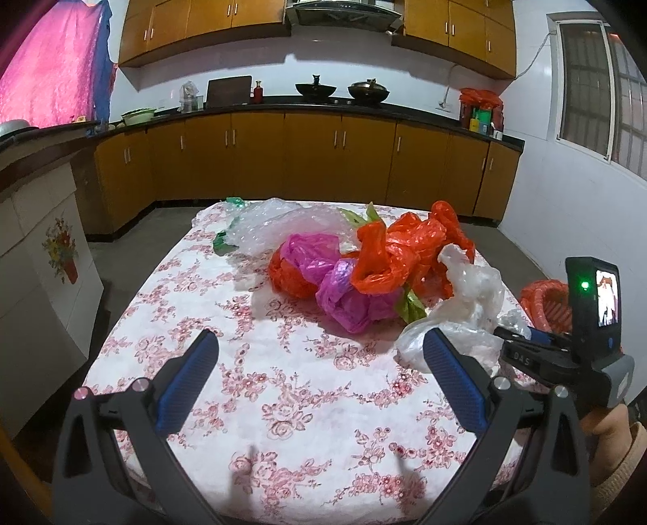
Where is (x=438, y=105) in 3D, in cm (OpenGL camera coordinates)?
(107.9, 146.7, -176.3)

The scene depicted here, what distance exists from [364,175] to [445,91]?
1.275 m

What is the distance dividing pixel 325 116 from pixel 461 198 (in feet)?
3.992

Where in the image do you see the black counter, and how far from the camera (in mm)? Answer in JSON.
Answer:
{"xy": [283, 108], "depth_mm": 1402}

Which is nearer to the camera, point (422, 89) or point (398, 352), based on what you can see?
point (398, 352)

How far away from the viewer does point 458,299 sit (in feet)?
0.740

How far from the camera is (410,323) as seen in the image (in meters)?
0.230

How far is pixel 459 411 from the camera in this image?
0.231 ft

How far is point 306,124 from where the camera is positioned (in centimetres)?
146.8

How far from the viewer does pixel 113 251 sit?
1211 mm

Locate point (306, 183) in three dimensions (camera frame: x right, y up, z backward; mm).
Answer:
(-109, 575, -1702)

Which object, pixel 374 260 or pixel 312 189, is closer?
pixel 374 260

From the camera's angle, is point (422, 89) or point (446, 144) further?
point (422, 89)

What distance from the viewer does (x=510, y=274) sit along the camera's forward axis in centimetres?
125.3

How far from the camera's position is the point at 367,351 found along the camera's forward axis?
0.227m

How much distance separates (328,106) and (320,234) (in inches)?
59.89

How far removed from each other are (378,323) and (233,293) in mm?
173

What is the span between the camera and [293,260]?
0.247 meters
